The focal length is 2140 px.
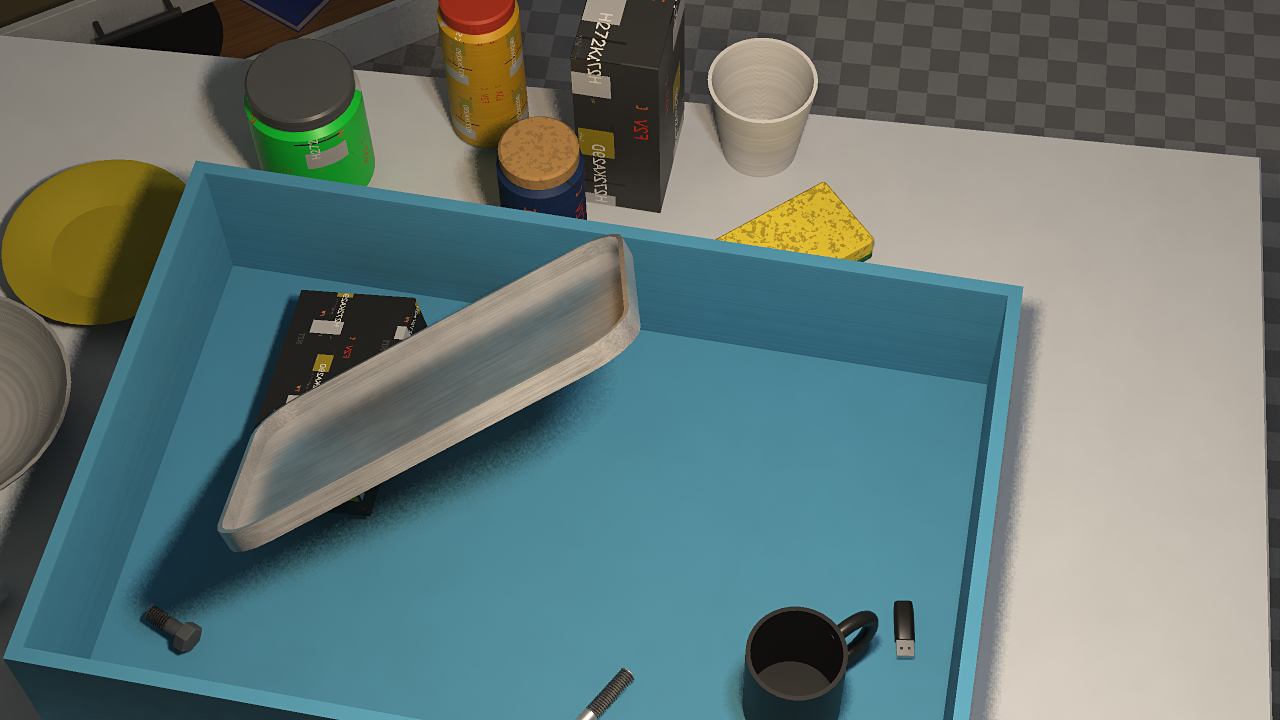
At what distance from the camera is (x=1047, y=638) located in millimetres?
1475

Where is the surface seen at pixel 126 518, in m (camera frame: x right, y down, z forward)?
(-0.360, 0.111, 1.503)

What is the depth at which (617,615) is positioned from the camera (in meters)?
1.486

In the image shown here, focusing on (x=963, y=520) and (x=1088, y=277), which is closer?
(x=963, y=520)

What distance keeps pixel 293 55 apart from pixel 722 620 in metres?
0.536

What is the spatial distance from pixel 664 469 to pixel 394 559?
0.668 ft

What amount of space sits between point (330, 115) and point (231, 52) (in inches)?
46.72

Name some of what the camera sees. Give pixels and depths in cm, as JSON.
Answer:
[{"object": "tray", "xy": [434, 390], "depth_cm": 140.8}, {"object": "cup", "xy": [761, 94], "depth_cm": 169.7}]

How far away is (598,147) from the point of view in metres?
1.617

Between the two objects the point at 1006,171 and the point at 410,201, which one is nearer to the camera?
the point at 410,201

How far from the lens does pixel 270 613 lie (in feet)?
4.892

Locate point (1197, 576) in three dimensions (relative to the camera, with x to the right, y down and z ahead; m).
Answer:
(0.390, 0.151, 1.498)

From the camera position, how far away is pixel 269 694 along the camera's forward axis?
1332 millimetres

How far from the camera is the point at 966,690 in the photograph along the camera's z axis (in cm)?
132.6

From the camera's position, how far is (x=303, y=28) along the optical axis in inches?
108.00

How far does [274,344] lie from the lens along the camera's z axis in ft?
5.282

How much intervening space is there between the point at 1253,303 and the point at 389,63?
1.508m

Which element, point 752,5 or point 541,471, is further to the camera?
point 752,5
